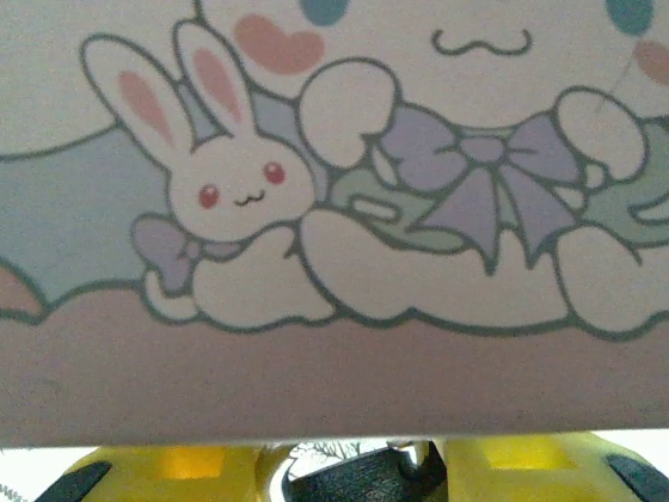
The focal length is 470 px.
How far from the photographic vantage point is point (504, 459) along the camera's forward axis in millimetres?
63

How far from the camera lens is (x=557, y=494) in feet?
0.182

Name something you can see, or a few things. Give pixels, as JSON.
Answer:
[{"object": "padlock", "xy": [370, 494]}, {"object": "cartoon-patterned tin box", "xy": [357, 189]}]

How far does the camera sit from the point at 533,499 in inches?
2.16

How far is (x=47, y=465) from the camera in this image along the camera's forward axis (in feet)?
0.380

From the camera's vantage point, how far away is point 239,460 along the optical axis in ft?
0.214

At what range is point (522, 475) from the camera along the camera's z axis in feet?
0.194

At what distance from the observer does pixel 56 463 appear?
11.6 centimetres
